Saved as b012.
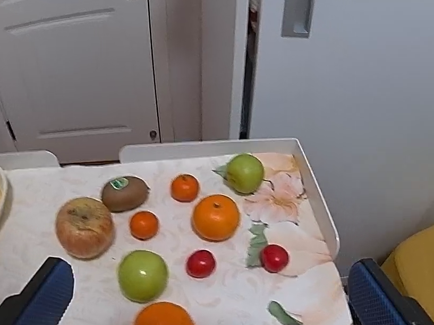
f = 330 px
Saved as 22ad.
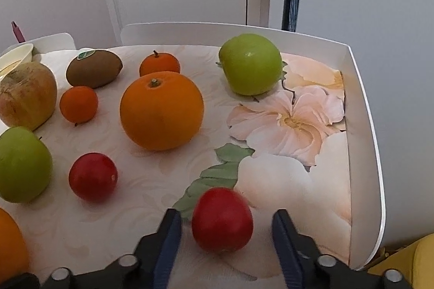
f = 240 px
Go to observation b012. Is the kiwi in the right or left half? Left
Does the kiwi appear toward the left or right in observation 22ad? Left
